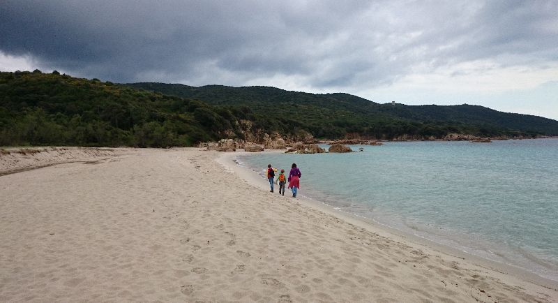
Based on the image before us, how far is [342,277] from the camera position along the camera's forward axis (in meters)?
5.63

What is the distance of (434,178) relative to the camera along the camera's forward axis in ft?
86.3

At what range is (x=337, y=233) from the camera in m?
8.73

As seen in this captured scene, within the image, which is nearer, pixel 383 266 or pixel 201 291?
pixel 201 291

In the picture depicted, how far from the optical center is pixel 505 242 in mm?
9734

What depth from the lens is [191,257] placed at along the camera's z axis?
6.45 meters

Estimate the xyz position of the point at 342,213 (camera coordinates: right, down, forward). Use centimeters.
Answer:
(305, 295, 1351)

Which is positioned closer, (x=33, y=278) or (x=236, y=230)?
(x=33, y=278)

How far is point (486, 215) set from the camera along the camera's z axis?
1334cm

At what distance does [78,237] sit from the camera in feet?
24.9

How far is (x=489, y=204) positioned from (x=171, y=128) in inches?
2590

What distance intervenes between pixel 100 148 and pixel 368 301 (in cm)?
4880

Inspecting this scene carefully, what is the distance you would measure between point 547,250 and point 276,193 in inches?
478

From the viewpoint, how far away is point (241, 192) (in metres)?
15.1

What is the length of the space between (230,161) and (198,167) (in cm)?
1347

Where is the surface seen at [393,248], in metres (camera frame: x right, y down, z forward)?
(3.23, 2.73, 8.00)

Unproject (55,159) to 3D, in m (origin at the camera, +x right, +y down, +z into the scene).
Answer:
(-24.19, 0.87, 30.58)

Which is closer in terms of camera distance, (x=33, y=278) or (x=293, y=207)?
(x=33, y=278)

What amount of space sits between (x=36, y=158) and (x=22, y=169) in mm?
5662

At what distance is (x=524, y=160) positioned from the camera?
152 feet

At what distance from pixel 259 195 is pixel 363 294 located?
408 inches

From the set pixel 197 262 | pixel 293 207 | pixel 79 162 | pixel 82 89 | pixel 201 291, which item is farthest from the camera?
pixel 82 89

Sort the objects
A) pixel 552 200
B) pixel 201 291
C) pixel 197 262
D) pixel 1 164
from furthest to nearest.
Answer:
pixel 1 164, pixel 552 200, pixel 197 262, pixel 201 291
